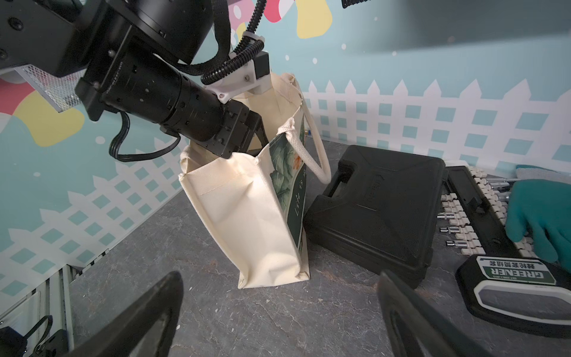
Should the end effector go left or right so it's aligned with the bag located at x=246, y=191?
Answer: left
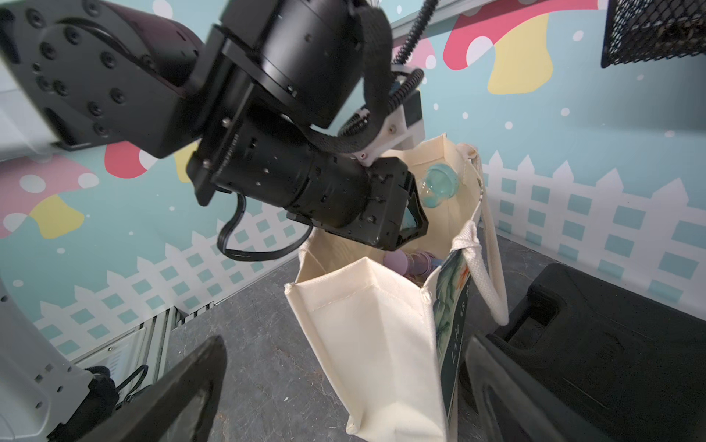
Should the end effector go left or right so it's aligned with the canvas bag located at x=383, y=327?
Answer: right
